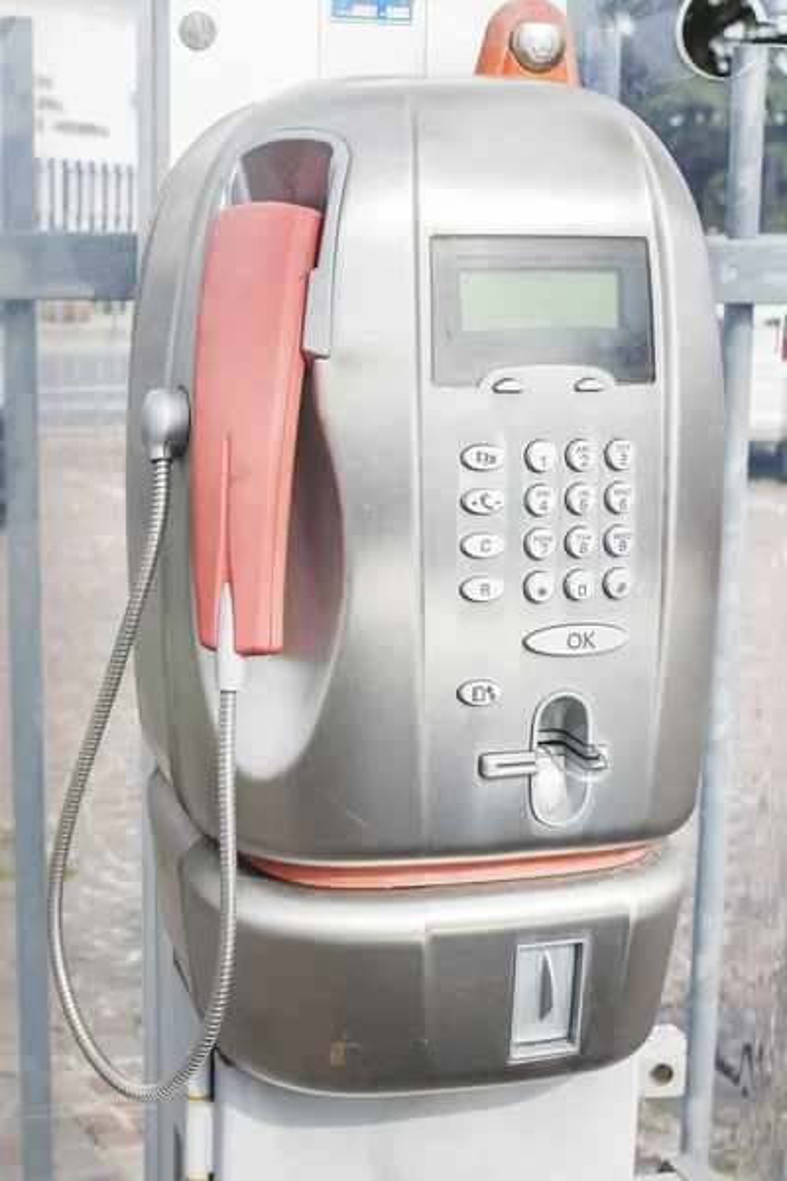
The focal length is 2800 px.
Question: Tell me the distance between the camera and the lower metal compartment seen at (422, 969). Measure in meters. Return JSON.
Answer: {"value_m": 1.37}

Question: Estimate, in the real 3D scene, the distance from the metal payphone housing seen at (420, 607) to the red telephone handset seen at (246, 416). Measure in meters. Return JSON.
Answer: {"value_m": 0.12}

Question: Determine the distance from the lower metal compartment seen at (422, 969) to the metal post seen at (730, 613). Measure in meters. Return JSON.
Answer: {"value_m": 0.48}

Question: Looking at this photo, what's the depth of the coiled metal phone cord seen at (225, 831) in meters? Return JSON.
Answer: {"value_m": 1.33}

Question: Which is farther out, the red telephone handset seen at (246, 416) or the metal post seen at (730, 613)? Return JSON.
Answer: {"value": "metal post"}

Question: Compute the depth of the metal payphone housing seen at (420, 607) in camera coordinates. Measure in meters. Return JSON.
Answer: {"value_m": 1.33}

